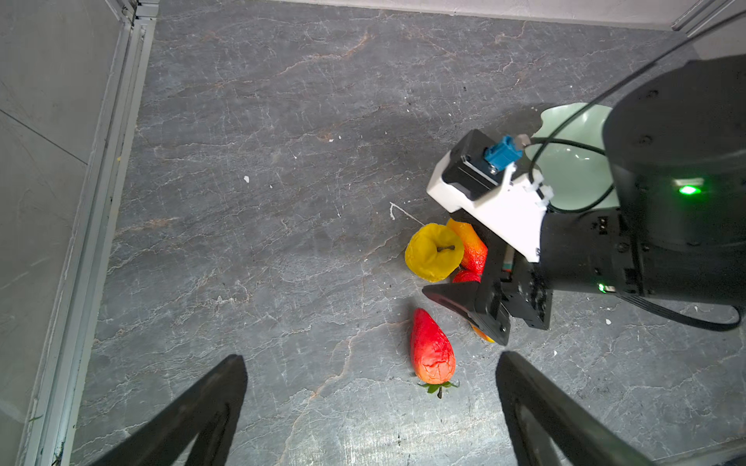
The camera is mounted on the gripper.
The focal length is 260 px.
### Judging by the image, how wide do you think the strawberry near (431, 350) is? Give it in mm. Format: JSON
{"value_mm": 46}

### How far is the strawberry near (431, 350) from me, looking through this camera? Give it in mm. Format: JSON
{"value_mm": 278}

